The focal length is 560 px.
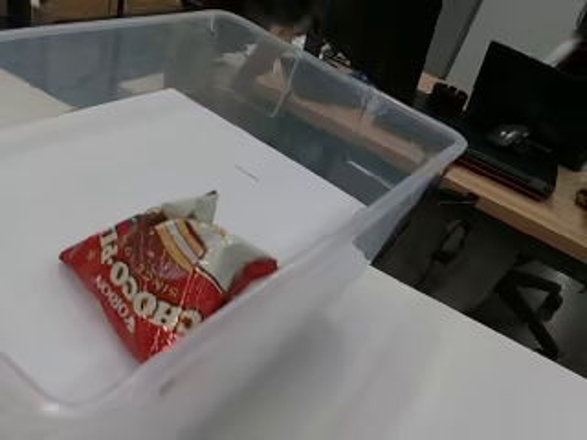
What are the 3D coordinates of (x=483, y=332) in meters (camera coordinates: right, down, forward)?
(0.196, 0.118, 0.587)

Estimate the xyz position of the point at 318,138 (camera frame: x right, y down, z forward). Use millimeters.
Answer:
(20, -75, 513)

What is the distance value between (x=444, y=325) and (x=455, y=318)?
0.02m

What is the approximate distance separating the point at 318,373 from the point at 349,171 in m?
0.18

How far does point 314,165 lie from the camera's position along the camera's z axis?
0.52 meters

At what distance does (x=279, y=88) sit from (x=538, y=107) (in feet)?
2.60

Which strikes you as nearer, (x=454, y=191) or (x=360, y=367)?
(x=360, y=367)

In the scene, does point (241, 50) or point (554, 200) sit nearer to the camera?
point (241, 50)

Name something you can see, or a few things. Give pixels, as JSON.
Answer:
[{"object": "red snack packet", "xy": [166, 275]}]

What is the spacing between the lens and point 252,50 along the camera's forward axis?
0.52m

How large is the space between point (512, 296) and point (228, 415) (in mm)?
1577

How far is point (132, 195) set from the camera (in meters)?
0.41

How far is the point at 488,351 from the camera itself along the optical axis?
56.8 cm

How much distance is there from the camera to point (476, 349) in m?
0.56

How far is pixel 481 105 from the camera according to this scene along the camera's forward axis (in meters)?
1.17

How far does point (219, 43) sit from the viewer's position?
53.3 cm

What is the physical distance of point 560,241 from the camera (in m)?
0.96
